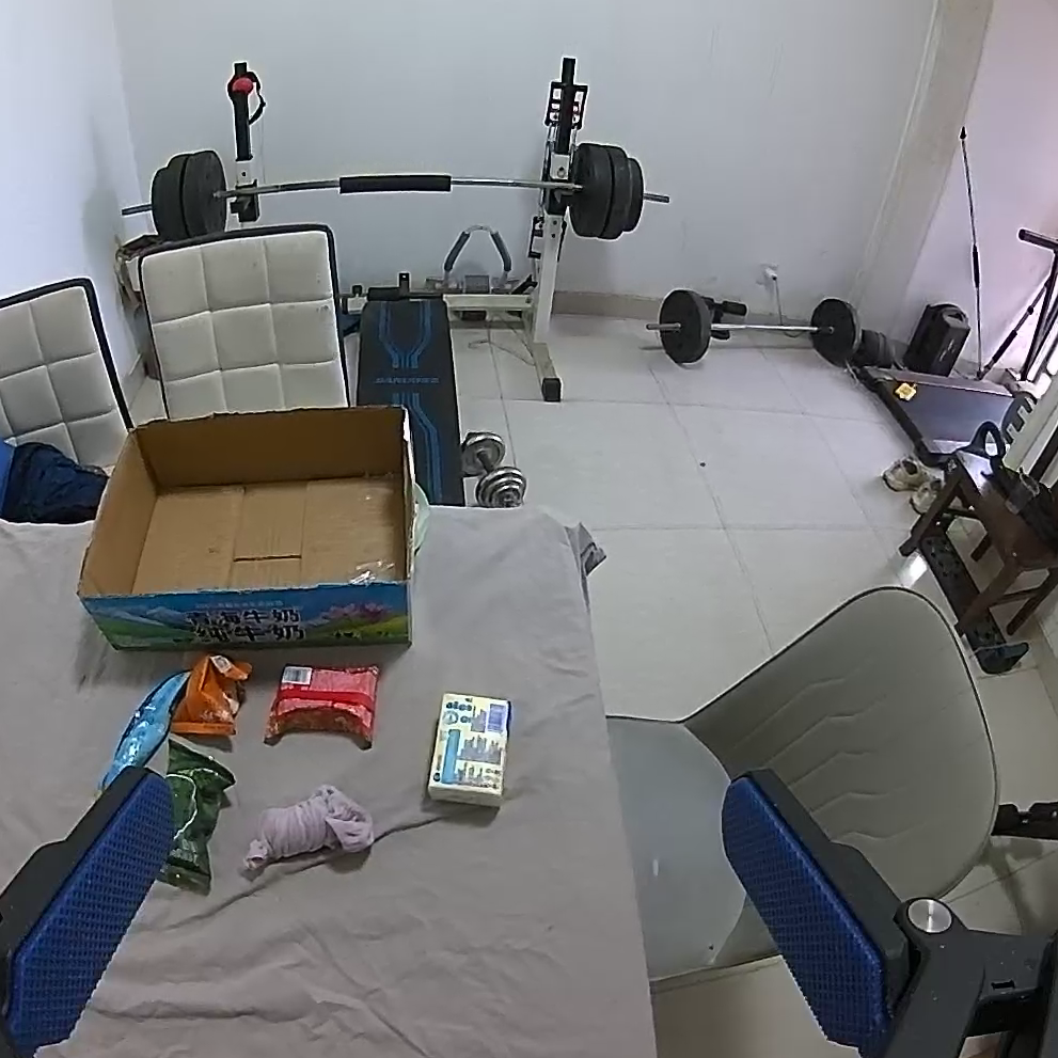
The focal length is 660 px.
3D distance between the red packet seen at [326, 700] and the white carton seen at [472, 752] (inches): 6
3D distance between the crumpled lilac cloth seen at [312, 826] and the grey chair seen at [827, 778] (inches): 24
3D distance between the green packet seen at [192, 810] and the barbell rack seen at [398, 184] (inches): 73
the white carton seen at [472, 752] length estimate (inches): 4
nearer to lens (the red packet seen at [326, 700] / the barbell rack seen at [398, 184]): red packet
